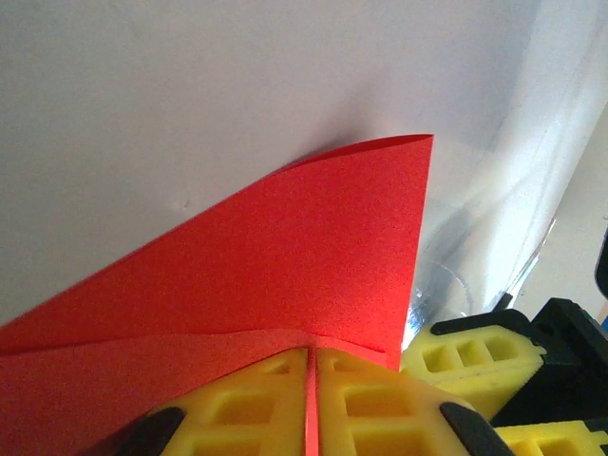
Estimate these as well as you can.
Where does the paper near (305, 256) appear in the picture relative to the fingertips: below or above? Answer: above
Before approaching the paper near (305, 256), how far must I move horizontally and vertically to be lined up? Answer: left by 0.1 centimetres, up by 3.5 centimetres
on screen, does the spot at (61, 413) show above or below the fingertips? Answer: below
